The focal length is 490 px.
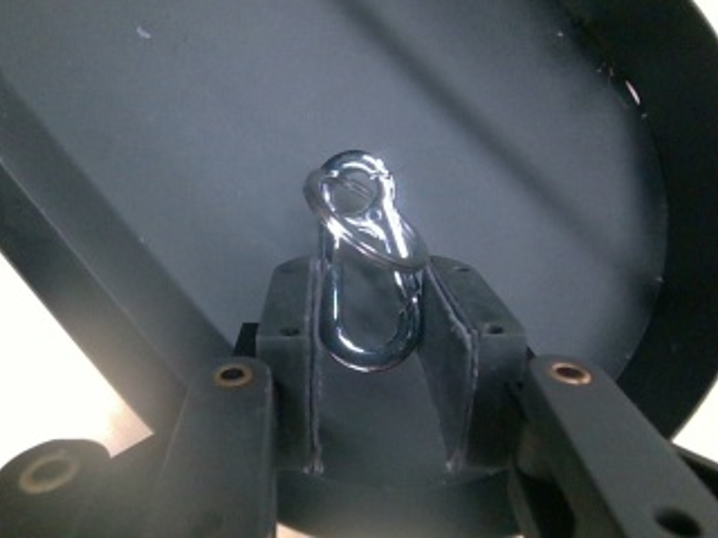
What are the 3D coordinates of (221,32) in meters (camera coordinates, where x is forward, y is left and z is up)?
(0.138, 0.040, 0.068)

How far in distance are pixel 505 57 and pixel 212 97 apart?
0.08 meters

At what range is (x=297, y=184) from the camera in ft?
0.45

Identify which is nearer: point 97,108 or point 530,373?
point 530,373

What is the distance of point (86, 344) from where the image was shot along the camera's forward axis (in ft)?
0.43

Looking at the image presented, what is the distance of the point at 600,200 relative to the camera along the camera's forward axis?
5.48 inches

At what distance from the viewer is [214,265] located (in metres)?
0.14

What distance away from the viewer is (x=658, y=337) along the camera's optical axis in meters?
0.13

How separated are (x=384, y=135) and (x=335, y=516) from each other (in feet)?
0.33

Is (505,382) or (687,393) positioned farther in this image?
(687,393)

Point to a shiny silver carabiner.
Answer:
[362, 225]

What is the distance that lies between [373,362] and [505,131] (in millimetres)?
78

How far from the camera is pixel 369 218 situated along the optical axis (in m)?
0.11

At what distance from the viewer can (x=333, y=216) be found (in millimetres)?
106

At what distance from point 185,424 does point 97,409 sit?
9.2 centimetres

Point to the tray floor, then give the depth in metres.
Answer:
[189,135], 0.137 metres

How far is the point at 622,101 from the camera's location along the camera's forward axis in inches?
5.51

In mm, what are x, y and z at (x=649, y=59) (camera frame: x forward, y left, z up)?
(129, -74, 54)

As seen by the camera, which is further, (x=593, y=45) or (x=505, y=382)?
(x=593, y=45)
